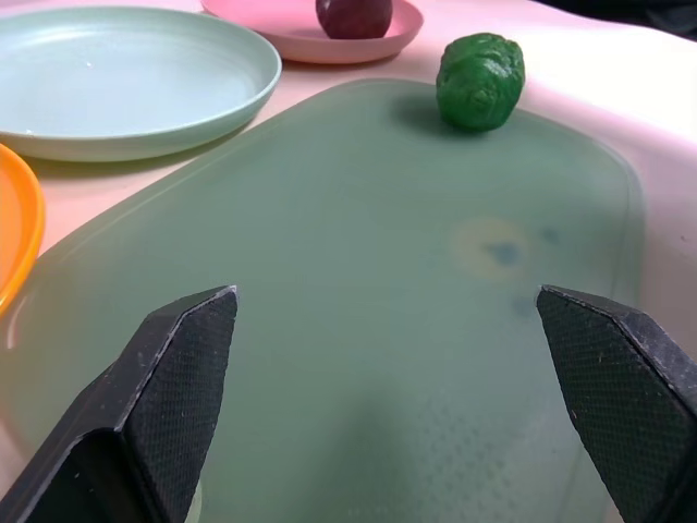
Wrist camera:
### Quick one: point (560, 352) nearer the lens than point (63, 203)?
Yes.

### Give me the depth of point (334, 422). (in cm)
13.1 centimeters.

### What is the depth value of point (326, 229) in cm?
19.6 centimeters.

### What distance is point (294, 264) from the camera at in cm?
17.8 centimeters.

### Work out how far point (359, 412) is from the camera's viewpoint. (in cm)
13.5 centimeters.

